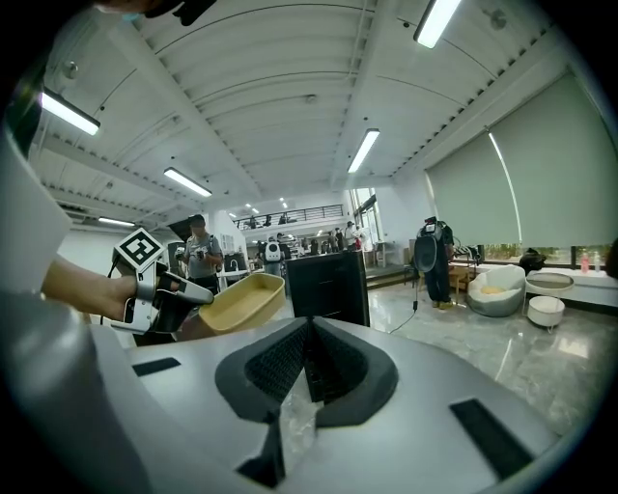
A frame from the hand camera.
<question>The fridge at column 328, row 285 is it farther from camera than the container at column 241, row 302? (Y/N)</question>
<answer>Y</answer>
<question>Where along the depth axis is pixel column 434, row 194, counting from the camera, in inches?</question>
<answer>about 103.0 inches</answer>
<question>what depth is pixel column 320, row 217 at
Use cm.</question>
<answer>about 475.9 centimetres</answer>
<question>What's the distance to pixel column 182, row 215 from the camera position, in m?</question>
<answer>about 3.728 metres</answer>
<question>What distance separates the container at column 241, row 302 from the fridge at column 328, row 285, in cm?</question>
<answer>about 68.1 centimetres</answer>
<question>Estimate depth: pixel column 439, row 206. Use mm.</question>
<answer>about 2531 millimetres</answer>
